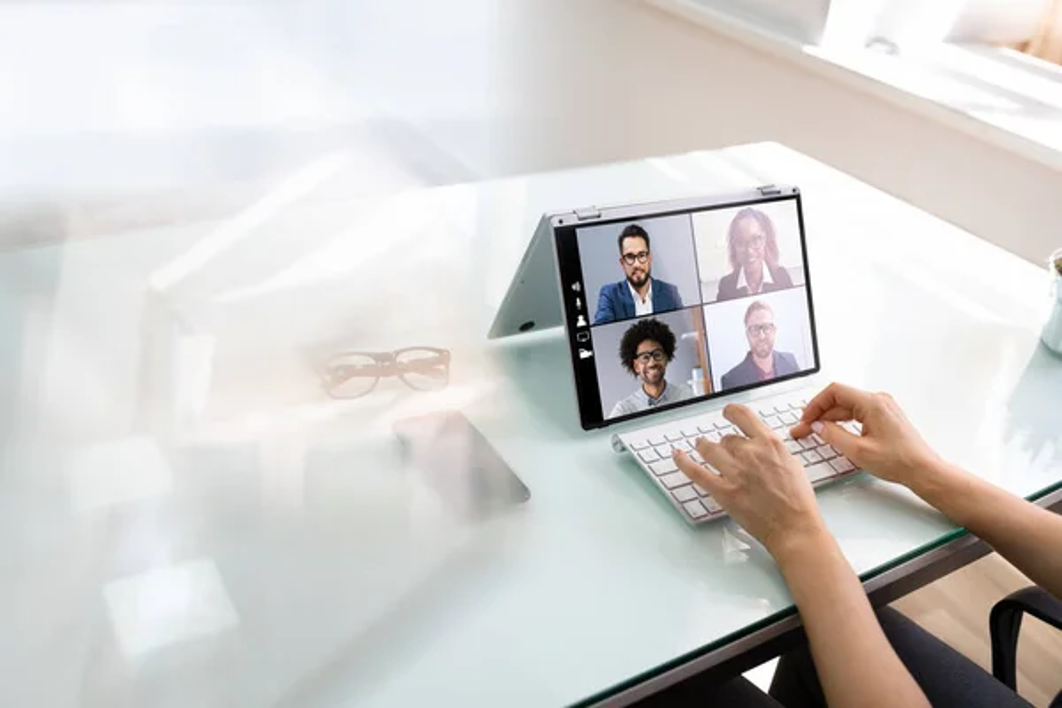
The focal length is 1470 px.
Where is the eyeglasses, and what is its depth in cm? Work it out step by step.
Position in the image: (386, 365)
Edges: (323, 377), (448, 365)
Size in the image = √((448 - 323)² + (377 - 365)²) = 126 px
True size ≈ 14.0 cm
Distance = focal length × true size / size in the image = 1470 × 14.0 / 126 = 163.3 cm
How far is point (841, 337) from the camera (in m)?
1.780
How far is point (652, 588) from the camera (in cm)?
136.5
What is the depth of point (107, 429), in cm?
151.7
